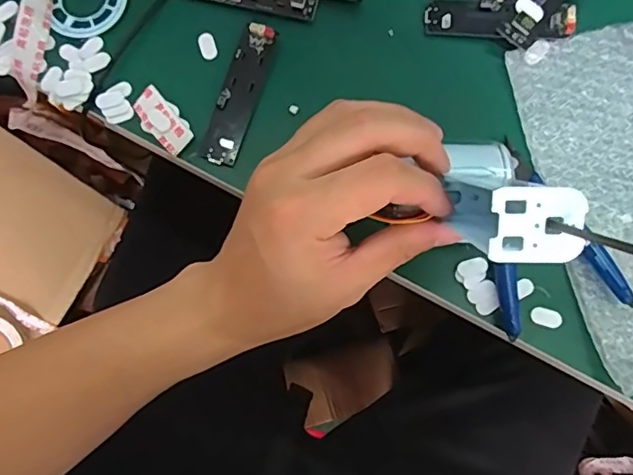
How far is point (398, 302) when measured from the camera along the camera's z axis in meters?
0.891

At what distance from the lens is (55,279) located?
0.657 metres

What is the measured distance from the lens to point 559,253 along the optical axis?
0.193 metres

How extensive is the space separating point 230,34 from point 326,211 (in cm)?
17.6

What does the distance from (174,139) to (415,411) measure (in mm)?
337

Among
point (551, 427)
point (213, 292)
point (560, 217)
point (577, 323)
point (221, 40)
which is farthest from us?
point (551, 427)

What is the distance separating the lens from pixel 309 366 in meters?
0.881

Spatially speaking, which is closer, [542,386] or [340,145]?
[340,145]

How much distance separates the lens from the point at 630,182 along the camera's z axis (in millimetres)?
335

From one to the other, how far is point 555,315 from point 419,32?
0.197 metres

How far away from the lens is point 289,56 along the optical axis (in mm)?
354

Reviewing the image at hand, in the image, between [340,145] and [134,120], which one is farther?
[134,120]

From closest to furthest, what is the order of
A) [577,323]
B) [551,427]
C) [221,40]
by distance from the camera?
[577,323] → [221,40] → [551,427]

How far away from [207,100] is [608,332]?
0.279 metres

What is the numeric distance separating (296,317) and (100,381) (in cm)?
12.2

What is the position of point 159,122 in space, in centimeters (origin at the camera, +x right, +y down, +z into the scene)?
(-9.9, -7.1, 34.3)

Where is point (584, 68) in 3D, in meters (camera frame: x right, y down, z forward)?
(0.166, -0.104, 0.345)

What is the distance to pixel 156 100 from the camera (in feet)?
1.133

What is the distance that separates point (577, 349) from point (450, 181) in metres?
0.136

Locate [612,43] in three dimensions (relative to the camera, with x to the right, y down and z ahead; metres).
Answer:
(0.183, -0.119, 0.345)

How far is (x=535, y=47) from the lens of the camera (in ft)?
1.157

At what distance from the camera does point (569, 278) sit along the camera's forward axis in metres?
0.327
